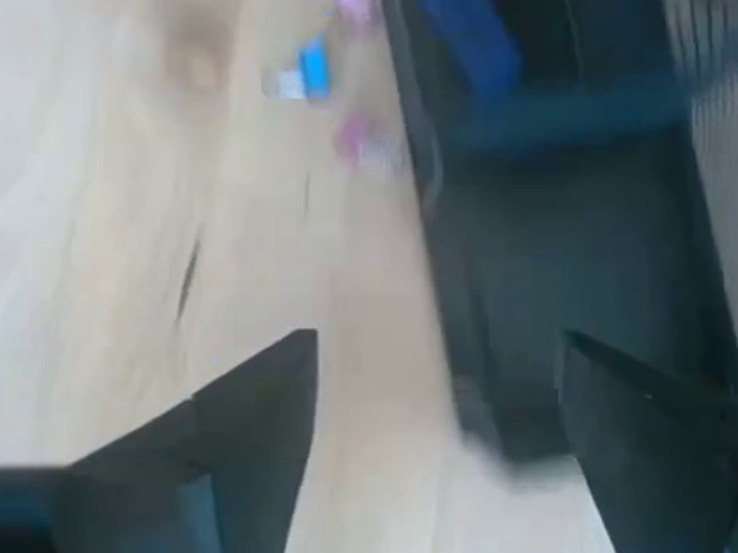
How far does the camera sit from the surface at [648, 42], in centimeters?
about 17.9 centimeters
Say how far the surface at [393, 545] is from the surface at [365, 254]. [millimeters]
about 103 millimeters
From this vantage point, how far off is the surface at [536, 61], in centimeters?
about 20.2 centimeters
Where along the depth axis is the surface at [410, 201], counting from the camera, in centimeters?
about 20.4 centimeters
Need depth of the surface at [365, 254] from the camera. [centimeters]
about 20.3 centimeters
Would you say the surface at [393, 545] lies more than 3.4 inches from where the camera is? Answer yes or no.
yes
